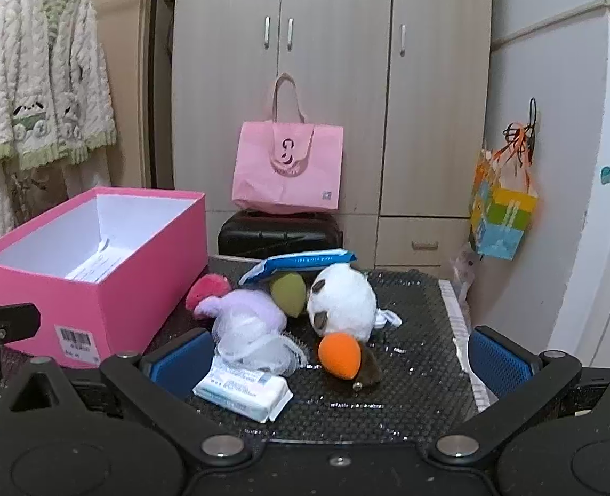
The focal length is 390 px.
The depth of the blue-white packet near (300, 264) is 45.5 cm.
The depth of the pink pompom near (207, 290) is 45.0 cm.
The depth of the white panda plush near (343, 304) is 40.1 cm.
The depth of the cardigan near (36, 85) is 91.5 cm.
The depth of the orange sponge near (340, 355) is 36.9 cm.
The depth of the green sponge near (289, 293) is 44.5 cm.
